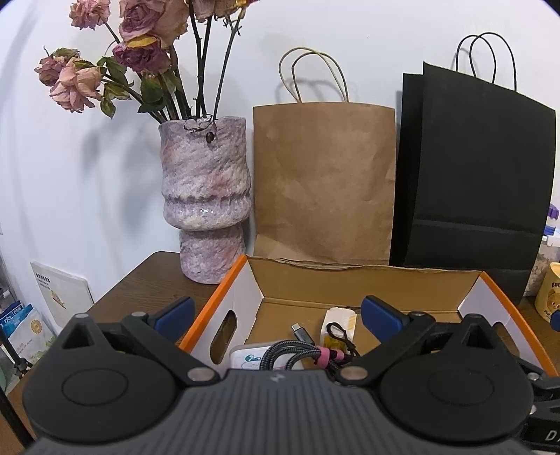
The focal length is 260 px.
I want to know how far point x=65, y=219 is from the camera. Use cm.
56 cm.
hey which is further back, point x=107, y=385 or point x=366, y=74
Point x=366, y=74.
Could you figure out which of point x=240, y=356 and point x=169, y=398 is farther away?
Point x=240, y=356.
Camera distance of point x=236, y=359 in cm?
20 cm.
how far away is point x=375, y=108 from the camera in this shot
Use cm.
30 cm.
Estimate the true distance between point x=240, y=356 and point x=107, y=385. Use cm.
17 cm.
